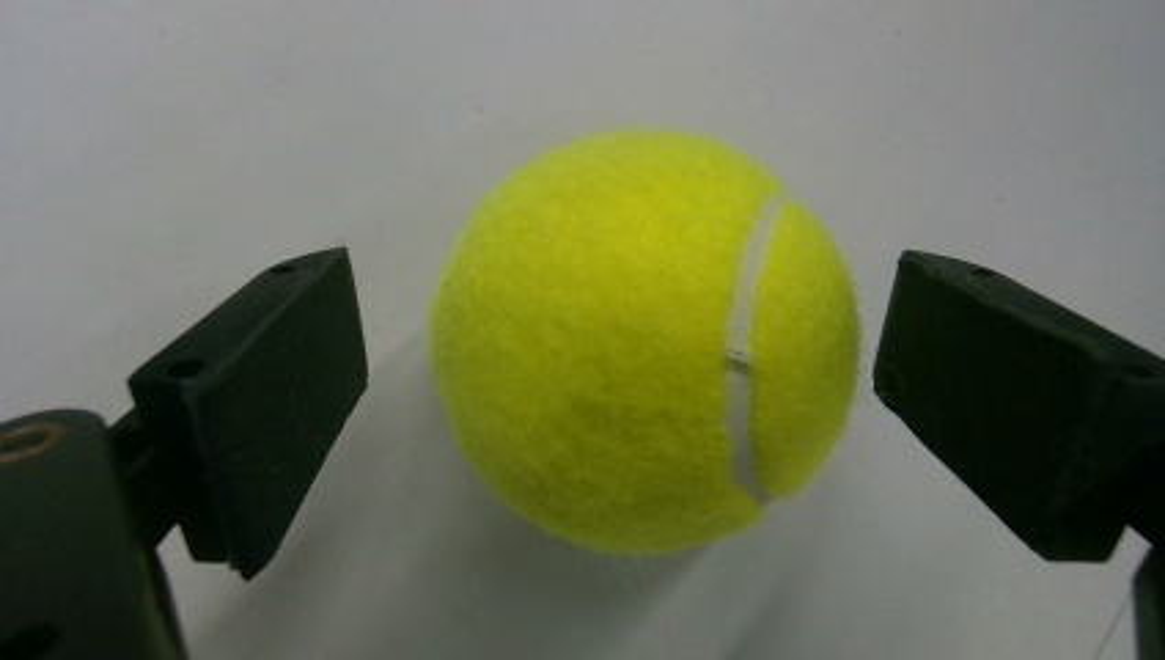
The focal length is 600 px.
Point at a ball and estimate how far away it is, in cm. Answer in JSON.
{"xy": [647, 336], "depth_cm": 6.7}
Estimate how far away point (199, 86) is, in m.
0.129
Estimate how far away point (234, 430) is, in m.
0.065
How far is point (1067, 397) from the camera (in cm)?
6.5
